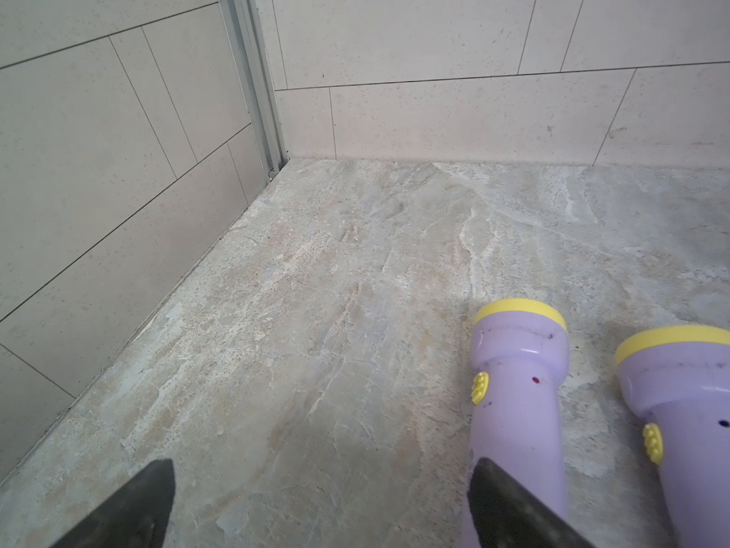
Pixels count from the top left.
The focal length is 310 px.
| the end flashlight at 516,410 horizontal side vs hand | right |
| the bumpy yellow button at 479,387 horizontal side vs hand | right |
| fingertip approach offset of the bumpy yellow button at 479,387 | 5.7 centimetres |
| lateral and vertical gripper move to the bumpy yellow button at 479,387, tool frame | 8.0 centimetres right, then 2.2 centimetres down |
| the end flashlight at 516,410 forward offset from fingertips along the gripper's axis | 3.8 centimetres |
